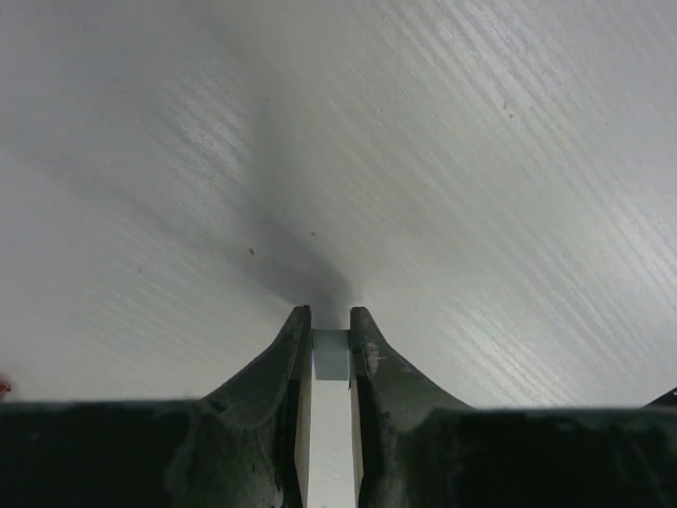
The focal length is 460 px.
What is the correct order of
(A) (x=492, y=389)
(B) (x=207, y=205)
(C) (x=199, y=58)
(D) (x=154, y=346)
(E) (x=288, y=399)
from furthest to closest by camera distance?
1. (A) (x=492, y=389)
2. (D) (x=154, y=346)
3. (B) (x=207, y=205)
4. (C) (x=199, y=58)
5. (E) (x=288, y=399)

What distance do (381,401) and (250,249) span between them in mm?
84

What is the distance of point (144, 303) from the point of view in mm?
153

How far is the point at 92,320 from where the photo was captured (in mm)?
156

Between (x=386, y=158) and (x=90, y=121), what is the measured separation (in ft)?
0.268

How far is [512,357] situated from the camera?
0.578 feet

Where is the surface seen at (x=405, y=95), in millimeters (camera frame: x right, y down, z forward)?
(18, -43, 124)

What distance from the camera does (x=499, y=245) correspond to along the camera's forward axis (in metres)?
0.149

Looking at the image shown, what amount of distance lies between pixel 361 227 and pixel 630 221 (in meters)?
0.089

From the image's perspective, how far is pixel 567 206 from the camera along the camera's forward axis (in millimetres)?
144

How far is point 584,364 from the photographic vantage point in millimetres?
180

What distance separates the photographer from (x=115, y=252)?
0.143 m

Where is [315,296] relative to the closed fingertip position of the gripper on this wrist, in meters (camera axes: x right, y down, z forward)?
(-0.006, -0.005, 0.007)

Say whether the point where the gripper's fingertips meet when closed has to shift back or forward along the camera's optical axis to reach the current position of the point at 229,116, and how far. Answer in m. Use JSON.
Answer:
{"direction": "back", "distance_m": 0.025}

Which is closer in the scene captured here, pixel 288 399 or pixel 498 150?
pixel 288 399

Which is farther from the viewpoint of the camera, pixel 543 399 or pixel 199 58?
pixel 543 399

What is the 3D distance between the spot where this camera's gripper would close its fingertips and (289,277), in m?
0.018

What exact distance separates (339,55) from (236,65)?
2.7 cm

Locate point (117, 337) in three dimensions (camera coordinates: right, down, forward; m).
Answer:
(-0.078, 0.029, 0.160)

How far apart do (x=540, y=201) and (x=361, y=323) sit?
0.070m

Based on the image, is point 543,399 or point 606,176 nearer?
point 606,176

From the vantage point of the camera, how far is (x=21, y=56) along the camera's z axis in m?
0.113

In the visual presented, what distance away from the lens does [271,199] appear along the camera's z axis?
0.137 meters

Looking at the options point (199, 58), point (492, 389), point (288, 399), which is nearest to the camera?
point (288, 399)

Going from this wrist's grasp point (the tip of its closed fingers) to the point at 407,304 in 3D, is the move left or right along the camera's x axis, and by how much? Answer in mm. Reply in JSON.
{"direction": "right", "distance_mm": 26}

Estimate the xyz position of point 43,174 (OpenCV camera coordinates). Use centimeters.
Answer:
(-8.4, -2.3, 12.9)

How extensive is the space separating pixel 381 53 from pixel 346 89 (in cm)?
1.3
